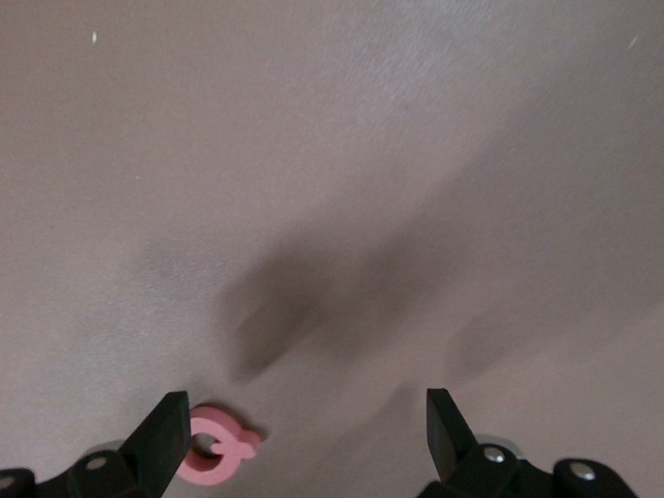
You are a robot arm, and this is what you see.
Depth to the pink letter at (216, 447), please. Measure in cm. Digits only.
17.0
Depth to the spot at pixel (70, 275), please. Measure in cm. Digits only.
16.6
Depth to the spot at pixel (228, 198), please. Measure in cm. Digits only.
15.8
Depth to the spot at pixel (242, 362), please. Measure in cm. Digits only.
17.1
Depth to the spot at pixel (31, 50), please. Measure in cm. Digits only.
15.0
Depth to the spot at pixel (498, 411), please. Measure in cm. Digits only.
17.0
